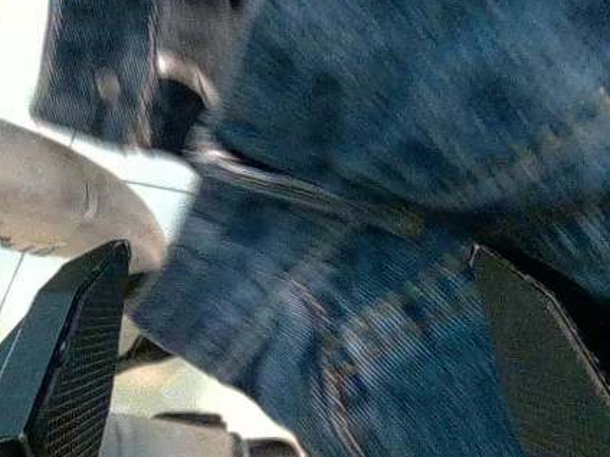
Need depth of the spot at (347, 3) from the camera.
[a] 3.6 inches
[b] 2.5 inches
a
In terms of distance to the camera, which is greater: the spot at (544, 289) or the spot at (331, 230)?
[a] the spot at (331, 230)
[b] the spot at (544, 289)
a
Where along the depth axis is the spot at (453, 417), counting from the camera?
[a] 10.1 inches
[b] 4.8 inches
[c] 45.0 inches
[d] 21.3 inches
b
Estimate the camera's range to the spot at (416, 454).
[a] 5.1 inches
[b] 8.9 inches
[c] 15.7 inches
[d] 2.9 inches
a
